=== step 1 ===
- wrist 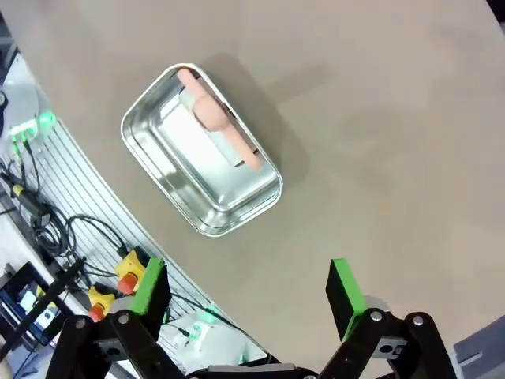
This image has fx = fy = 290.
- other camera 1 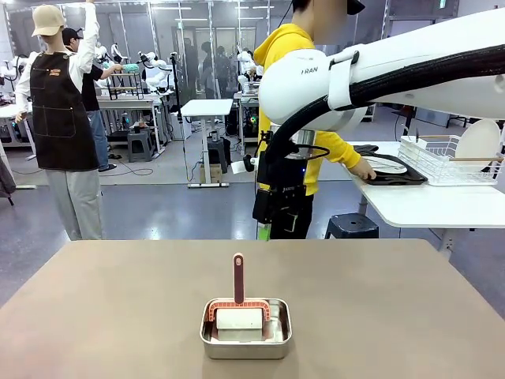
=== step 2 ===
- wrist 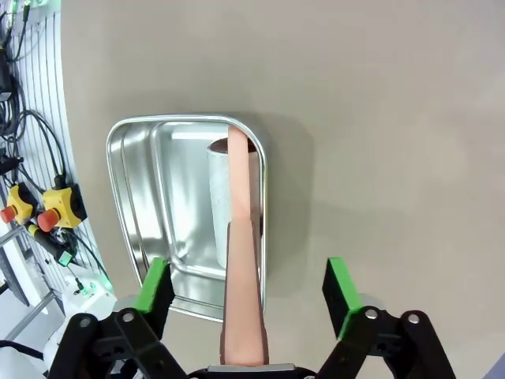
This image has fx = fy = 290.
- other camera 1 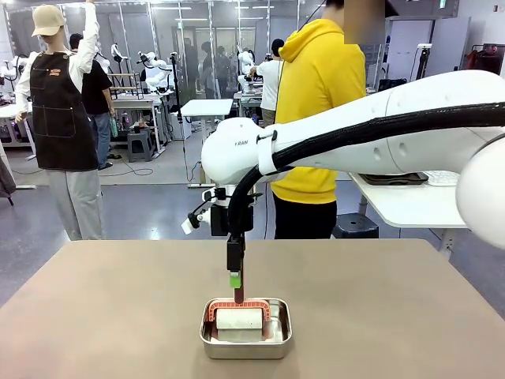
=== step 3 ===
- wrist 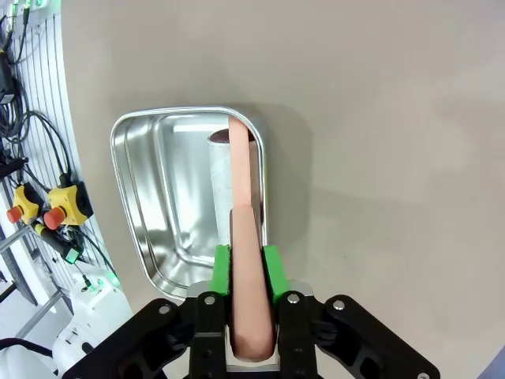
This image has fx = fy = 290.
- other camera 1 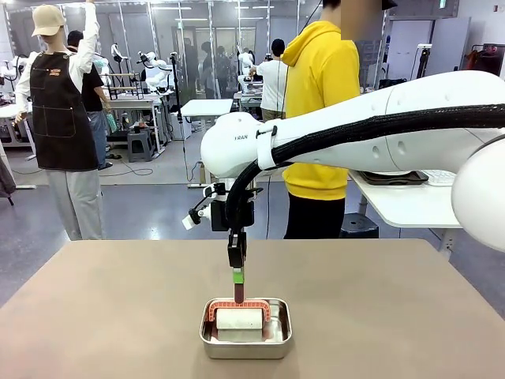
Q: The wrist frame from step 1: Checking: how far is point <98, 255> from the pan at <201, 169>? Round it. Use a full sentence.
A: distance from point <98, 255> to the pan at <201, 169> is roughly 0.51 metres
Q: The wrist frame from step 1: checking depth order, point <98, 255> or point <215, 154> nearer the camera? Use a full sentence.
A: Between point <98, 255> and point <215, 154>, the one more in the foreground is point <215, 154>.
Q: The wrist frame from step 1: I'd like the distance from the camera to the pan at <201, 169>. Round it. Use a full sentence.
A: The pan at <201, 169> sits 0.37 metres from the camera.
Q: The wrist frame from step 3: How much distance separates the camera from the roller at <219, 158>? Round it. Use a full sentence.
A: The photo places the roller at <219, 158> at a depth of 0.20 metres.
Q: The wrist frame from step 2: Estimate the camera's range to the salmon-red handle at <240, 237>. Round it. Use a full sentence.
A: The salmon-red handle at <240, 237> lies at roughly 0.16 metres from the camera.
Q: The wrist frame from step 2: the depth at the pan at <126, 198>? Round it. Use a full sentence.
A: The camera is separated from the pan at <126, 198> by 0.23 metres.
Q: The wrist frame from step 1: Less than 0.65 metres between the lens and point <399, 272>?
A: yes
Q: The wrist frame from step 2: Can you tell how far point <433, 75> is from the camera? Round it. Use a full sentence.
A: Along the camera's viewing axis, point <433, 75> is 0.17 metres out.
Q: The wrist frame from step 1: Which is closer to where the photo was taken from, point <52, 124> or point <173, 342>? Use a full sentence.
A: Comparing point <52, 124> and point <173, 342>, the smaller distance from the camera belongs to point <52, 124>.
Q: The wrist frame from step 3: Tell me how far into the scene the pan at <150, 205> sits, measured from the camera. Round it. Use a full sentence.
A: The z-distance from the camera to the pan at <150, 205> is 0.27 metres.
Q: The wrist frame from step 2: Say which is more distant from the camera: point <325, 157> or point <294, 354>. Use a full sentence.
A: Of point <325, 157> and point <294, 354>, the one farther from the camera is point <294, 354>.
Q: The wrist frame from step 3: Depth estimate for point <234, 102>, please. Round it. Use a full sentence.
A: Point <234, 102> has a depth from the camera of 0.23 metres.
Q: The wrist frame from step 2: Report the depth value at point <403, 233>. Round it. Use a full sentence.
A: The distance between the lens and point <403, 233> is 0.22 metres.
